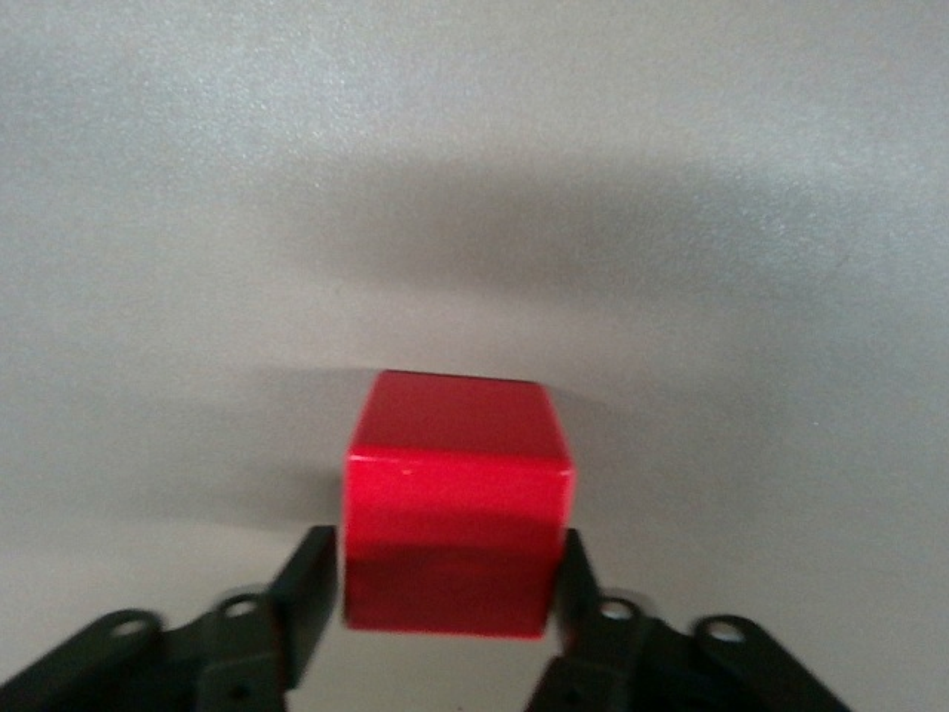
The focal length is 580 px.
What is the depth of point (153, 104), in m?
0.142
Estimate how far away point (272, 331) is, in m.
0.162
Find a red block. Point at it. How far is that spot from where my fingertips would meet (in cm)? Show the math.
Where the fingertips would meet: at (442, 579), depth ≈ 16.4 cm
Red block: at (457, 506), depth ≈ 12.5 cm
Ahead = object depth − fingertip depth = 12.5 − 16.4 = -3.9 cm
Right of the fingertips ≈ 0.6 cm
Down from the fingertips ≈ -3.1 cm
Straight-line distance = √(ahead² + right² + down²) = √((-3.9)² + 0.6² + (-3.1)²) = 5.0 cm
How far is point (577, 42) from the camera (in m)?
0.139
